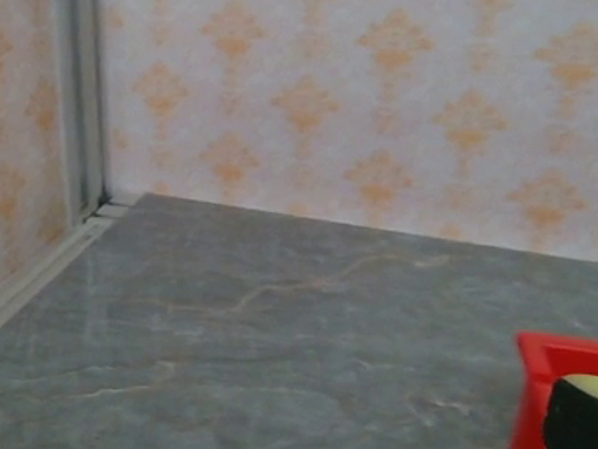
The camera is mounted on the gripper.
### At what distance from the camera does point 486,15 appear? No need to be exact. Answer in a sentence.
The picture puts point 486,15 at a depth of 54 centimetres.

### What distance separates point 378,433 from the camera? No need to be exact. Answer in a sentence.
From the viewpoint of this photo, point 378,433 is 37 centimetres away.

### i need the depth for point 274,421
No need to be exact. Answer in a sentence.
Relative to the camera, point 274,421 sits at a depth of 37 centimetres.

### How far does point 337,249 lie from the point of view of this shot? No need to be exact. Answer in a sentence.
Seen from the camera, point 337,249 lies at a depth of 56 centimetres.

